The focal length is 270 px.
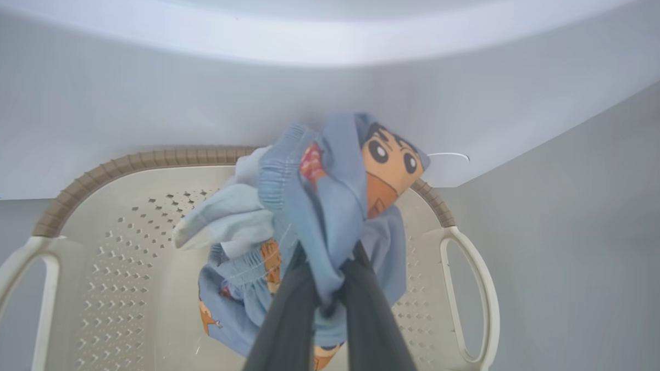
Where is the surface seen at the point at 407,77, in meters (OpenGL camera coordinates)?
(0.041, 0.057, -0.140)

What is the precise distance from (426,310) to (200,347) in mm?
214

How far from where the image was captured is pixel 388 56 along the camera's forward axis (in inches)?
5.23

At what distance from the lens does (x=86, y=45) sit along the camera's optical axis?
9.9 cm

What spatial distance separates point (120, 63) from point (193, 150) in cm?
6.7

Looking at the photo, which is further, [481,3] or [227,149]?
[227,149]

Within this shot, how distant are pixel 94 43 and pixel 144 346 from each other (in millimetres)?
258

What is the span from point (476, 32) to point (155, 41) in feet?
0.478

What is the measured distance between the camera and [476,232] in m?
0.396

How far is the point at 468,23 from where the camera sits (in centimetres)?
12.3

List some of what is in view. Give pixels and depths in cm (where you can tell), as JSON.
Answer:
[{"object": "blue cartoon clothes", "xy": [338, 204]}, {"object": "basket", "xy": [124, 167], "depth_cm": 16.8}]

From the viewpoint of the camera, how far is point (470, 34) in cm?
12.7

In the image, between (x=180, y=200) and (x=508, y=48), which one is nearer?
(x=508, y=48)

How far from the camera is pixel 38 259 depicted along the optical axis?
151mm

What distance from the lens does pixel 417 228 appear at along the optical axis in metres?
0.234

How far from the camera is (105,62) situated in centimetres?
10.5

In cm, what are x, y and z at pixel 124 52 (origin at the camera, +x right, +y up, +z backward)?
(-8.3, 5.3, -10.6)

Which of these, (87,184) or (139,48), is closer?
(139,48)
